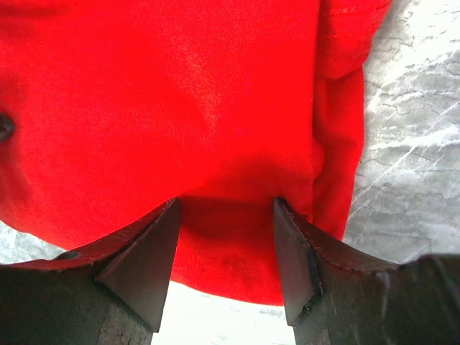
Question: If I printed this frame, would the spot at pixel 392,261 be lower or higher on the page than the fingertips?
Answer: lower

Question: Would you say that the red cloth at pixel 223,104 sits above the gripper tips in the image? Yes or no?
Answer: yes

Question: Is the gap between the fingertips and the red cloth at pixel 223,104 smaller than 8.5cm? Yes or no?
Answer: yes

